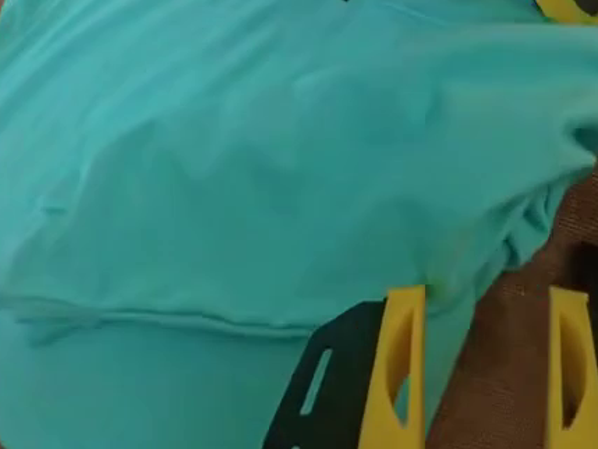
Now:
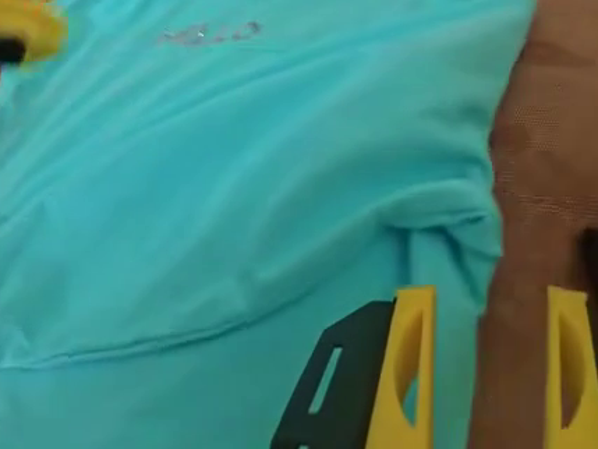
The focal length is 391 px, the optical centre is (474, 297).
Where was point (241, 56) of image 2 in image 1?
out of view
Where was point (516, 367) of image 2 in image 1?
[481, 374]
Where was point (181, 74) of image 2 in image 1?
out of view
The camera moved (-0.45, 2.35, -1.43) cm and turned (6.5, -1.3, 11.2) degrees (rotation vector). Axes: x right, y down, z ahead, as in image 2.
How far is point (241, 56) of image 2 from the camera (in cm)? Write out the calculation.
Match in image 1: out of view, so can't triangulate
Estimated depth ≈ 24.0 cm
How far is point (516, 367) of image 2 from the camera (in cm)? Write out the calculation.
Match in image 1: (481, 374)
Lens distortion: small
With the camera's turn undone = (481, 374) rotated by (-6.5, 1.3, -11.2) degrees = (510, 417)
Parallax in y = 417 − 367 = 50 px
Pixels from centre = 417 − 297 = 120 px
Depth = (focal length × move down − pixels from centre × move ahead) ÷ parallax = (391 × 2.35 − 120 × (-1.43)) ÷ 50 = (918.85 − (-171.6)) ÷ 50 = 1090.45 ÷ 50 = 21.8 cm
